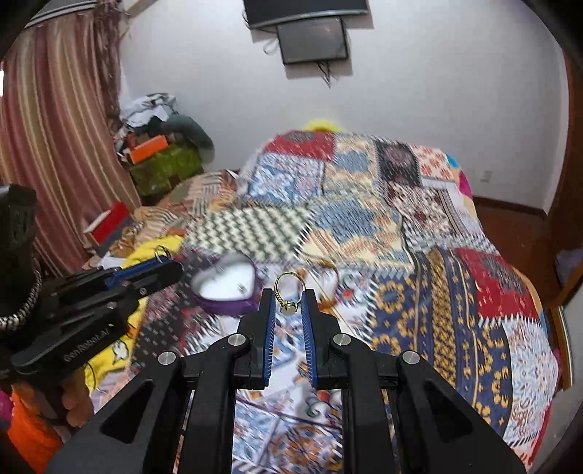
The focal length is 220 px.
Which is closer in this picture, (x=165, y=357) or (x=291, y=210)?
(x=165, y=357)

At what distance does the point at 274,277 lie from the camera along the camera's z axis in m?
0.329

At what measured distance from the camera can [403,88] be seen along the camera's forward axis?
3.230 ft

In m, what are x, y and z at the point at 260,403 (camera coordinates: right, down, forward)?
(-0.025, 0.171, 0.192)

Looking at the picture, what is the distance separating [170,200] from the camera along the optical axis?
1073mm

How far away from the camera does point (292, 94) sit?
4.053ft

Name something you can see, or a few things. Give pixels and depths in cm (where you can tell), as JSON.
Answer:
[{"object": "gold ring", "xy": [289, 292]}, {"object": "heart-shaped purple tin", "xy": [228, 288], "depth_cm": 30.4}, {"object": "bracelet", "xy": [330, 270]}]

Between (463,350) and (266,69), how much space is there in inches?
63.23

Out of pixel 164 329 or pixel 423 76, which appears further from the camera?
pixel 423 76

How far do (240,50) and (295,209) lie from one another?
141.7 centimetres

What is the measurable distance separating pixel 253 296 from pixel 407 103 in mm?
1438

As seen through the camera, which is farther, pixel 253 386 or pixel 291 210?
pixel 291 210

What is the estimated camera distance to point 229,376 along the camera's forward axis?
2.46 inches

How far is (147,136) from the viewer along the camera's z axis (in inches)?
48.59

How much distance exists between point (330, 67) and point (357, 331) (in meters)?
1.418

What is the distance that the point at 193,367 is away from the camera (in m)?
0.066

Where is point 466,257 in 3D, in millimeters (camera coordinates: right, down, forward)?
(282, 26, 263)

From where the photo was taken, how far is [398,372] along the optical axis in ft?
0.198
